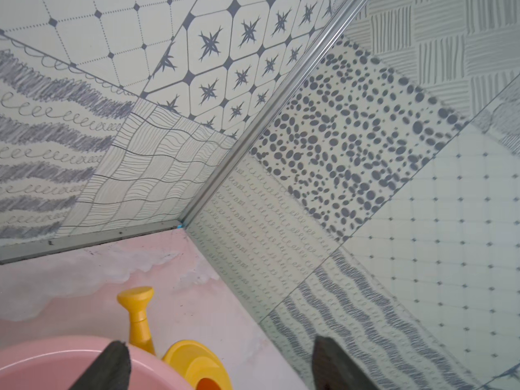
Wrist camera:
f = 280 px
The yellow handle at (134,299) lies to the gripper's left.
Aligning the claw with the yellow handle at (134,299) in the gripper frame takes 0.098 m left and 0.148 m down.
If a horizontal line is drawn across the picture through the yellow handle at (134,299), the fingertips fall below it.
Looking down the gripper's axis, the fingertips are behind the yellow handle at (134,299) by 0.168 m.
